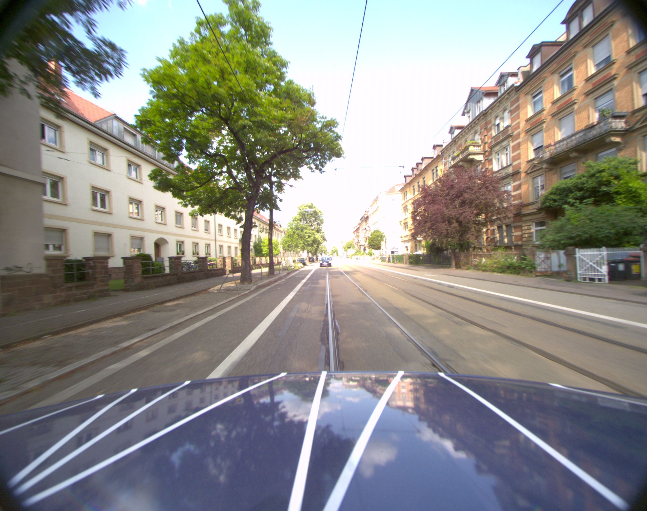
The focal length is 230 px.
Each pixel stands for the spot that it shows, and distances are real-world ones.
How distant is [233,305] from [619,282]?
1592 cm

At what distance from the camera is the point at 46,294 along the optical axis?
7200 millimetres

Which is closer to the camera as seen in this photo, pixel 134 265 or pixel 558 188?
pixel 134 265

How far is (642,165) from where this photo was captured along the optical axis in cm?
1221

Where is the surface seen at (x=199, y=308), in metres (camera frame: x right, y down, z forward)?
(-4.54, 1.81, 8.25)

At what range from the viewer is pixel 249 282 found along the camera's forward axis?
13.0 m

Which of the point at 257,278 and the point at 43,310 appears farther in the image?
the point at 257,278

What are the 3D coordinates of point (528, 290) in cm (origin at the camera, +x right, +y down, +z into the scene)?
(852, 134, 952)

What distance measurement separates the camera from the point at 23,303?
667 centimetres

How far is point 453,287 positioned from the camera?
10.6 metres

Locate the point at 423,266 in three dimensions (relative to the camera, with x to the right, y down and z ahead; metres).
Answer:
(11.14, 0.91, 25.51)

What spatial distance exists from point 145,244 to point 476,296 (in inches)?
910

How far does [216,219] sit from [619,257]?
3546cm

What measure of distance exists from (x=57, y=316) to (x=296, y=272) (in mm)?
18912

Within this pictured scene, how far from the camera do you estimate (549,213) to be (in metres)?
16.7

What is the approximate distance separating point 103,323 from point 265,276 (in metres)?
13.1

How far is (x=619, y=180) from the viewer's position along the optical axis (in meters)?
12.0

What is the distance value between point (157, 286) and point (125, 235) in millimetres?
8562

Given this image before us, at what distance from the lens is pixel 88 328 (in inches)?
225

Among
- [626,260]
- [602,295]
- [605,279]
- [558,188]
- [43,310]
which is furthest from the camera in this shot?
[558,188]

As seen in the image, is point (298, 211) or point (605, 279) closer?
point (605, 279)

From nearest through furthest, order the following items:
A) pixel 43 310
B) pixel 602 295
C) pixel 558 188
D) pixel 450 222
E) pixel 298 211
pixel 43 310, pixel 602 295, pixel 558 188, pixel 450 222, pixel 298 211

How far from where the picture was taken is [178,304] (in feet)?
29.0
